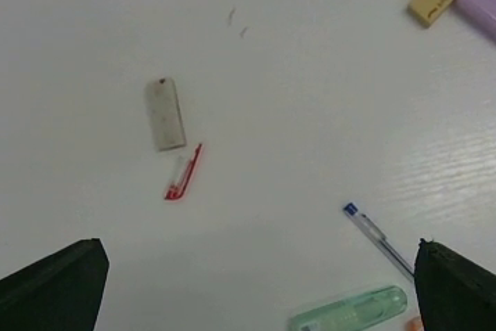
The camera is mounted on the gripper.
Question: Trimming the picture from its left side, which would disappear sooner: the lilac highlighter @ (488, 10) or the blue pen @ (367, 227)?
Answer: the blue pen

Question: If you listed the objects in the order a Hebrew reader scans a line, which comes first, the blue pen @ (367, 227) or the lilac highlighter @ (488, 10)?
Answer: the lilac highlighter

